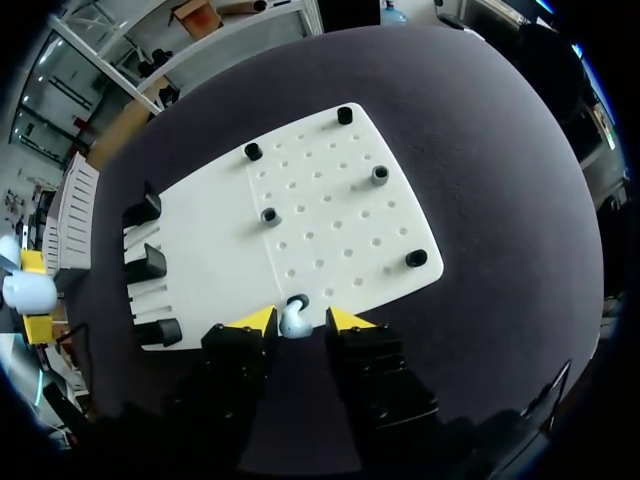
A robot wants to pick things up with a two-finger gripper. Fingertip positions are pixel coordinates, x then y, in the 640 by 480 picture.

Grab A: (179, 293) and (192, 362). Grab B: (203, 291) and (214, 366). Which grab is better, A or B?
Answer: A

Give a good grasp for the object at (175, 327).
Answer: [[162, 303], [199, 356]]

